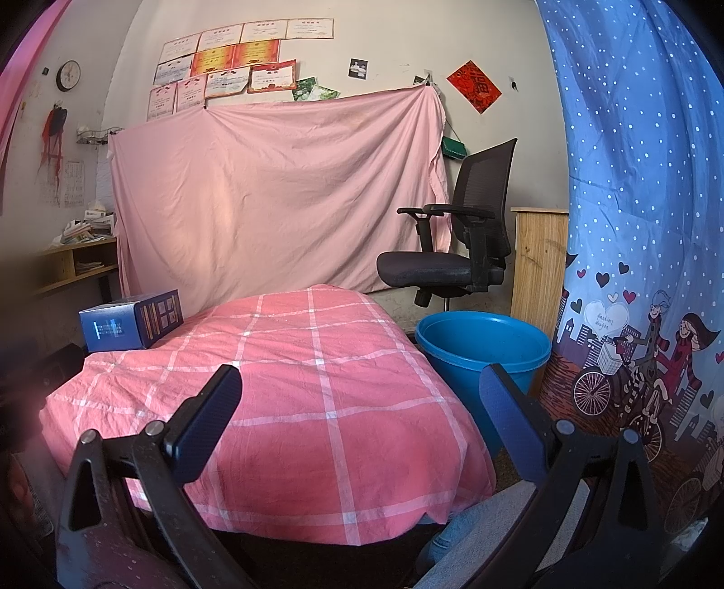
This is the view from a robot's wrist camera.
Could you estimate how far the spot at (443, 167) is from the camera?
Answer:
About 136.2 cm.
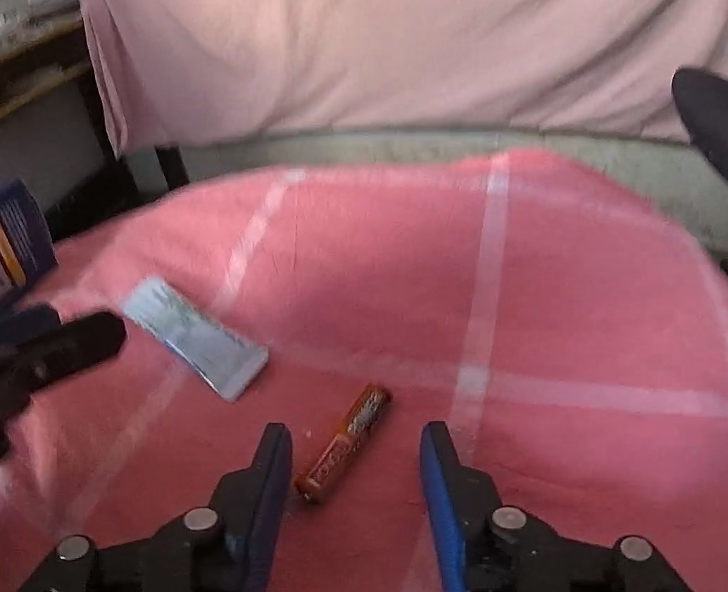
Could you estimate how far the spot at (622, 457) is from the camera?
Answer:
About 9.9 cm.
